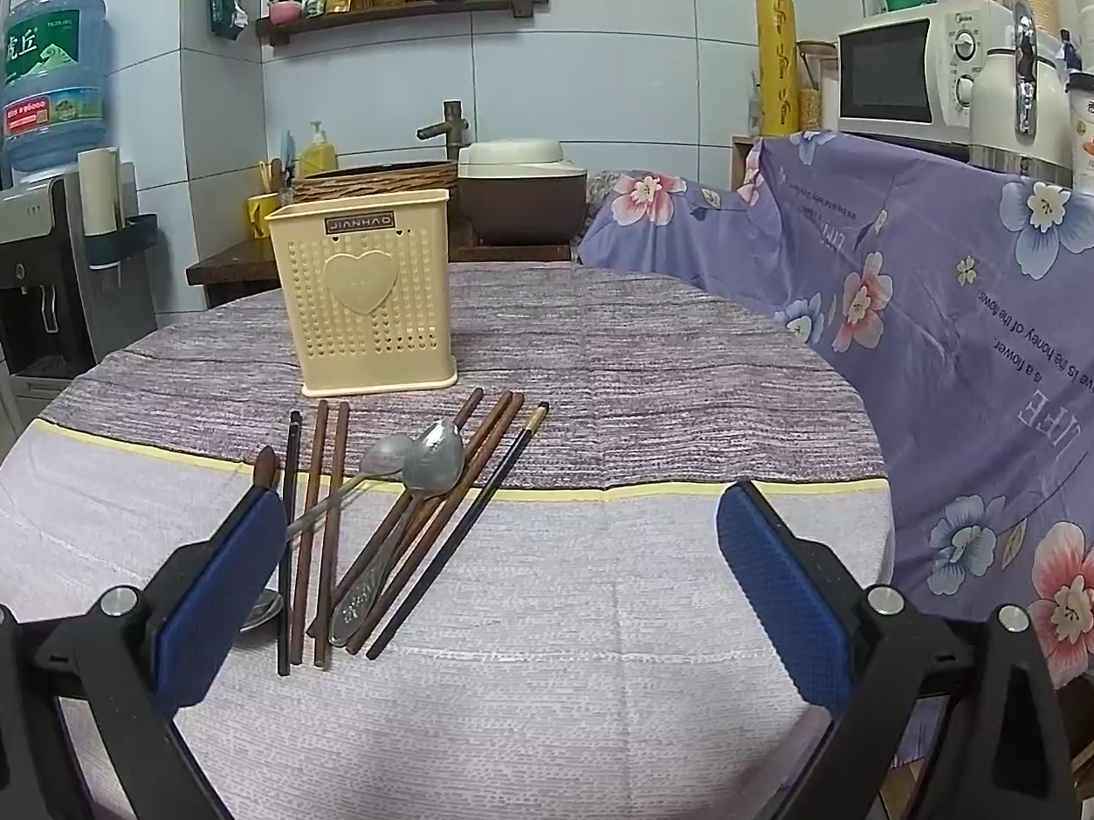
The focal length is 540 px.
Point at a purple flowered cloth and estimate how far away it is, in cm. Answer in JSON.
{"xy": [947, 351], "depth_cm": 50.3}
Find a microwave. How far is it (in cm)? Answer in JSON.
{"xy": [909, 67], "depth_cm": 64.4}
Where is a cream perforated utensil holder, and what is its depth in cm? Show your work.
Position in the image: (361, 265)
Opposite edges: (285, 300), (448, 287)
Apparent size = √((448 − 285)² + (300 − 287)²) = 164 px
Real size ≈ 13.2 cm
Depth = focal length × real size / apparent size = 540 × 13.2 / 164 = 43.5 cm
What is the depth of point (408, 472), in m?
0.308
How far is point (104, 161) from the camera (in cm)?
78.2
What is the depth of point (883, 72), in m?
0.728
